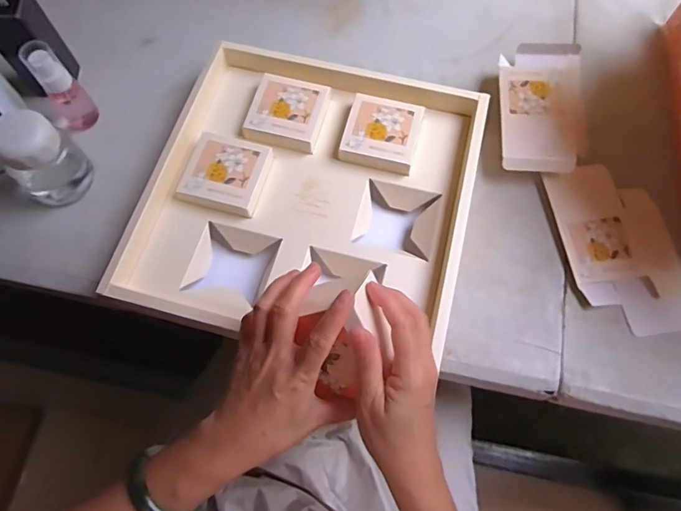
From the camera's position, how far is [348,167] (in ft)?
1.84

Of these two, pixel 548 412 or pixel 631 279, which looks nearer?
pixel 631 279

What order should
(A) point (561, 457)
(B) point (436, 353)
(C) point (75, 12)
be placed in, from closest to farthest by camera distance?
(B) point (436, 353), (C) point (75, 12), (A) point (561, 457)

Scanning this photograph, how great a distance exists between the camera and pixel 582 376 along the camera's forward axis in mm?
495

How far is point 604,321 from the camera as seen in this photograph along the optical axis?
0.52 meters

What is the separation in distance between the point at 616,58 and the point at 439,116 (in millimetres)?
292

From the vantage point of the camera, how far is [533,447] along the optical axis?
1.14m

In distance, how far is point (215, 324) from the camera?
1.712 feet

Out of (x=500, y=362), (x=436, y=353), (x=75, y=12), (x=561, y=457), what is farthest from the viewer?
(x=561, y=457)

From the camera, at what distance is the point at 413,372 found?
1.101 feet

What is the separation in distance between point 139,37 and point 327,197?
374mm

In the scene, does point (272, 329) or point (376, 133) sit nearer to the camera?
point (272, 329)

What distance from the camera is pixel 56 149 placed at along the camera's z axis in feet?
1.68

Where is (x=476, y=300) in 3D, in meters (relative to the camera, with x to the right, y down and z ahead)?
(0.155, 0.051, 0.536)

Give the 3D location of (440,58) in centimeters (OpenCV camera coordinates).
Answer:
(14.3, -28.2, 67.1)

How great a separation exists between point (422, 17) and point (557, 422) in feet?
3.17

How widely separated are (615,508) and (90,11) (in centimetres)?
139.8

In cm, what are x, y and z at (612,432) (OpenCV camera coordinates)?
(69.9, 45.6, 120.9)

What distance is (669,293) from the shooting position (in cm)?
53.5

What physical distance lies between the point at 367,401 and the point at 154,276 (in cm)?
28.7

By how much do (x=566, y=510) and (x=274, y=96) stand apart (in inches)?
43.77

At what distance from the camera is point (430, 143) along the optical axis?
1.875ft

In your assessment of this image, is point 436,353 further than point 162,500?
Yes
